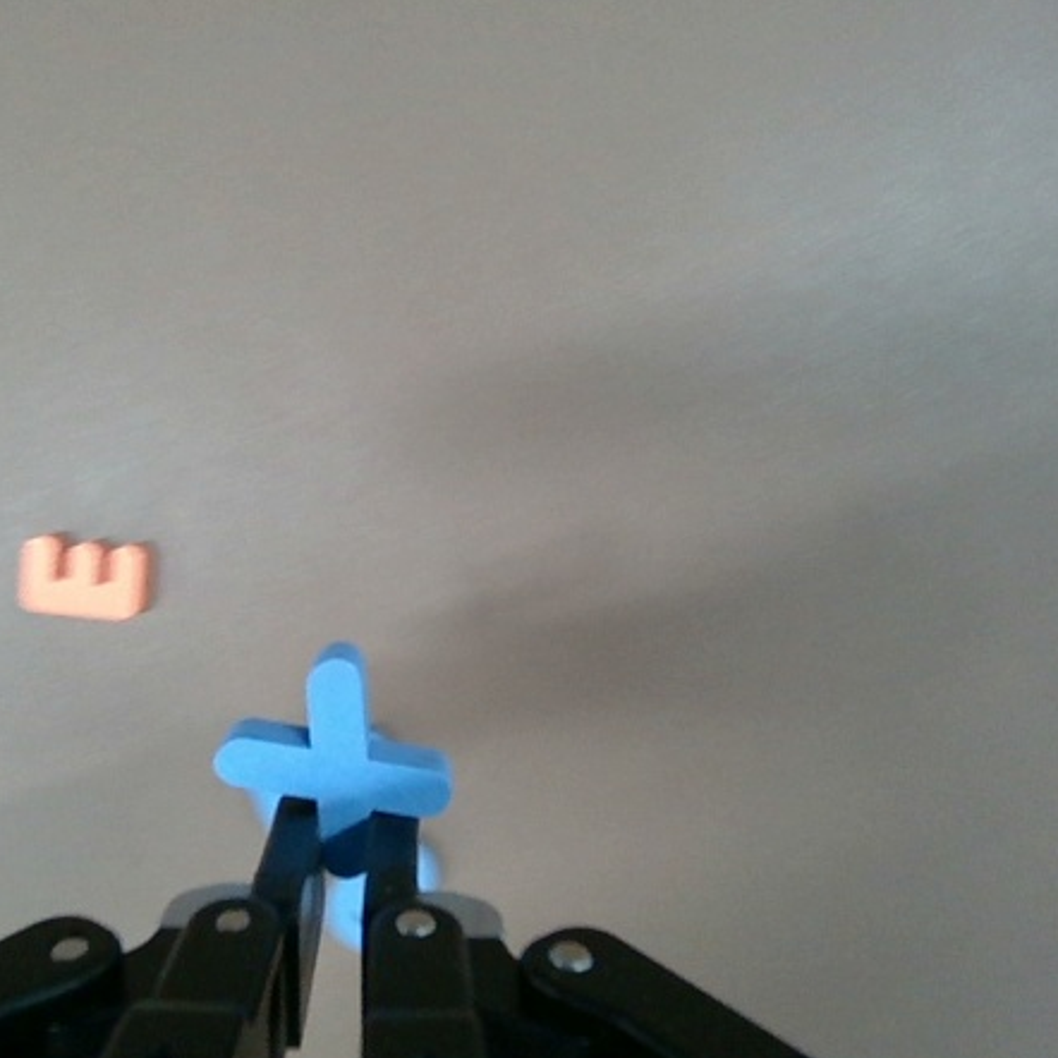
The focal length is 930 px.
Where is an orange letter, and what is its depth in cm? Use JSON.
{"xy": [84, 575], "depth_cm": 24.9}
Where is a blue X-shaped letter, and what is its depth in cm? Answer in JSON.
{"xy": [336, 757], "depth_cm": 14.9}
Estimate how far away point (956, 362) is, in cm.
24.6
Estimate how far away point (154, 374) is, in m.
0.251
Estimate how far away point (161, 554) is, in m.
0.255
